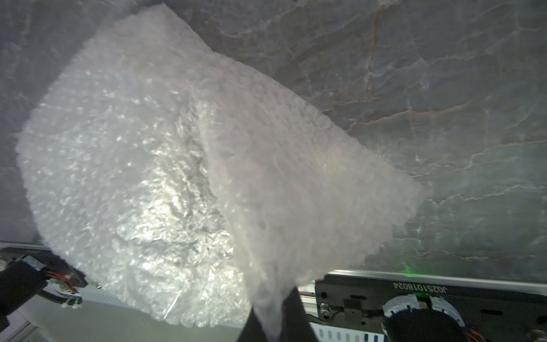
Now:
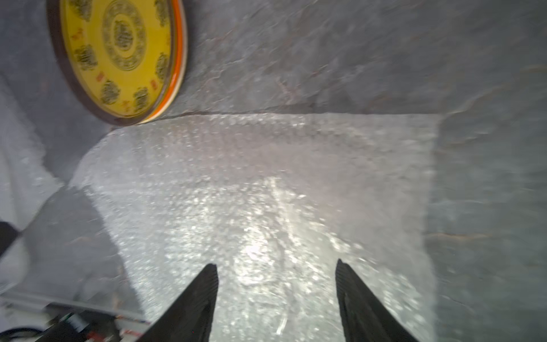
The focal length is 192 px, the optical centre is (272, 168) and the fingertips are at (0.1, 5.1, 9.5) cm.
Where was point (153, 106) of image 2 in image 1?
out of view
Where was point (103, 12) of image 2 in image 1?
out of view
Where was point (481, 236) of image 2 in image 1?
[458, 109]
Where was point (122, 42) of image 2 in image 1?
out of view
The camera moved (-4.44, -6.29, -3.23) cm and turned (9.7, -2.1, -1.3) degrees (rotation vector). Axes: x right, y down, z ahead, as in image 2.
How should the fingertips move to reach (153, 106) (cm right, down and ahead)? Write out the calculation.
In image 1: out of view, so can't triangulate
Depth by eye ~ 17.7 cm
Right of the camera ~ -11.0 cm
Down from the camera ~ -5.3 cm
From the fingertips = (right, down, depth) - fingertips = (-11.0, -5.3, 17.7) - (0.1, 5.1, 9.5) = (-11.1, -10.4, 8.2) cm
Is that point where the fingertips would close? no
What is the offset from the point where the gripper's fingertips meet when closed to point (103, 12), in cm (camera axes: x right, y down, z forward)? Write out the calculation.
In image 1: out of view, so can't triangulate
Depth by eye ~ 17.4 cm
Right of the camera ~ -15.4 cm
Down from the camera ~ -13.2 cm
From the fingertips = (right, down, depth) - fingertips = (-15.4, -13.2, 17.4) - (0.1, 5.1, 9.5) = (-15.5, -18.3, 7.9) cm
Is that point where the fingertips would close? no
